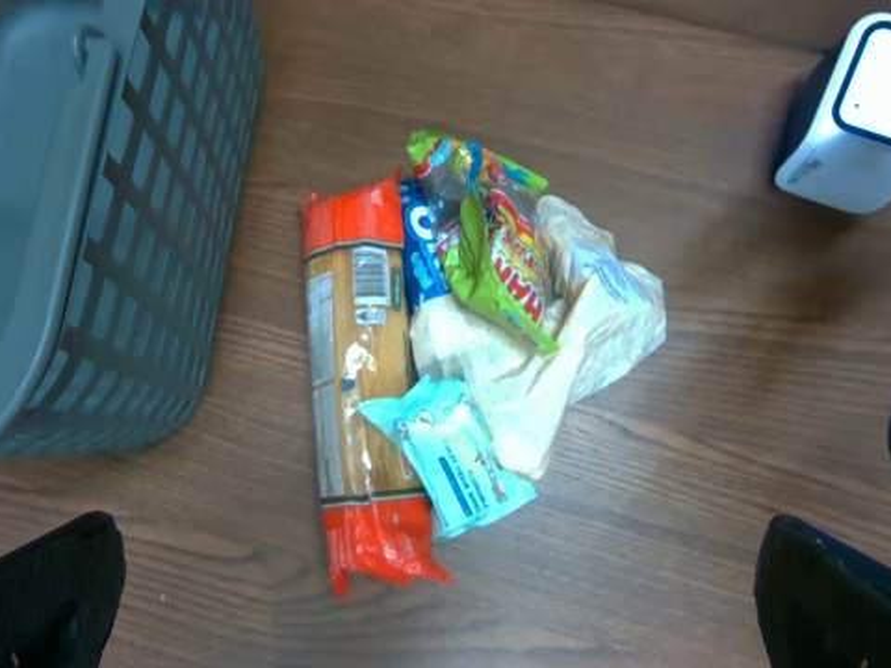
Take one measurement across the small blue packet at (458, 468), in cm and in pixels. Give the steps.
Actual span ≈ 10.5 cm
Edges: (410, 389), (491, 523)
Apparent span = √((491 − 410)² + (523 − 389)²) = 157 px
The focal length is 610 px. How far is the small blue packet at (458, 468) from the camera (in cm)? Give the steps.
Depth = focal length × actual span / apparent span = 610 × 10.5 / 157 = 40.8 cm
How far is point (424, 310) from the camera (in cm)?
44.6
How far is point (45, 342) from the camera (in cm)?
21.2
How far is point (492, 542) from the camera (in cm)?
43.8
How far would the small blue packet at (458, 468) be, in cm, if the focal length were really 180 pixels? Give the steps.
Depth = focal length × actual span / apparent span = 180 × 10.5 / 157 = 12.0 cm
